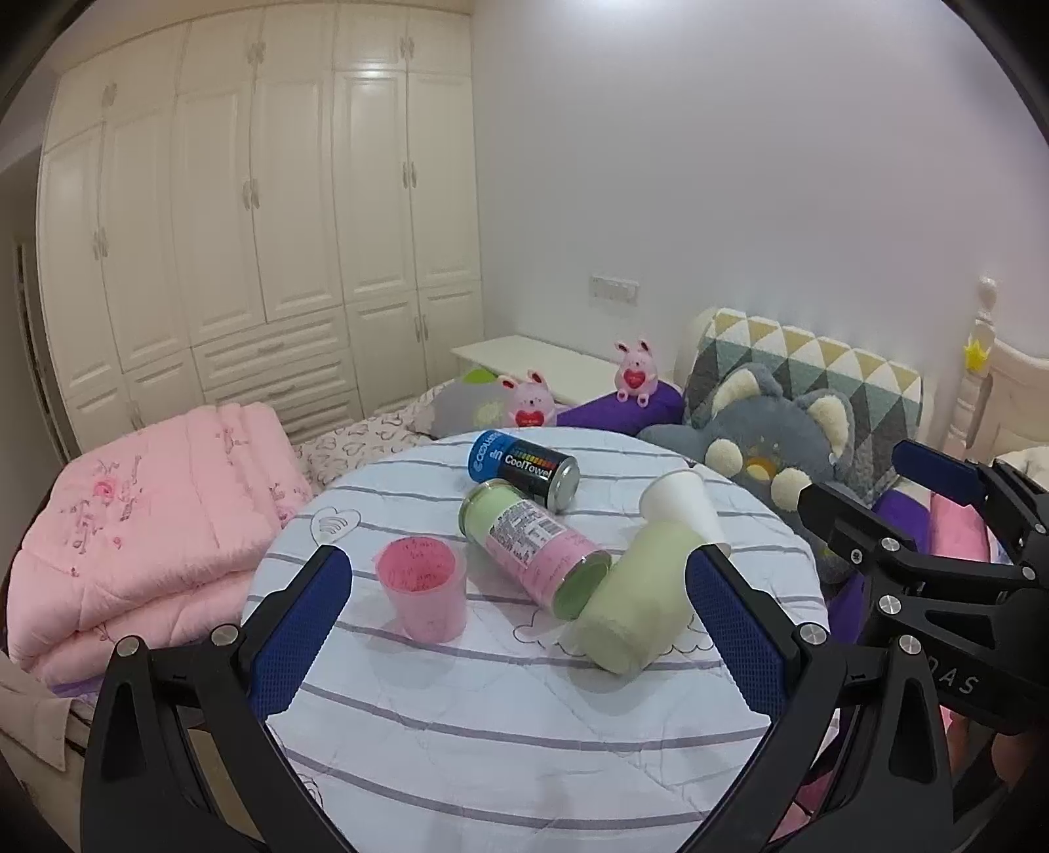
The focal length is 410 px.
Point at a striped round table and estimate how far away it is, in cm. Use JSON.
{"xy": [525, 722], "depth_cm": 21.8}
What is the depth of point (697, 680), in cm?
23.2
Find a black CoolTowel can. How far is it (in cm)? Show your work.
Position in the image: (525, 470)
Edges: (472, 449), (576, 490)
Size in the image = sqrt((576 - 472)**2 + (490 - 449)**2) = 112 px
Actual size ~ 12.1 cm
Distance = focal length * actual size / size in the image = 410 * 12.1 / 112 = 44.3 cm
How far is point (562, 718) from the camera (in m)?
0.22
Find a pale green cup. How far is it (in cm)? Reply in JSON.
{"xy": [640, 594], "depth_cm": 24.2}
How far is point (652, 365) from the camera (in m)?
0.99
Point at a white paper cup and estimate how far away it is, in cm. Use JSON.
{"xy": [682, 506], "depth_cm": 33.0}
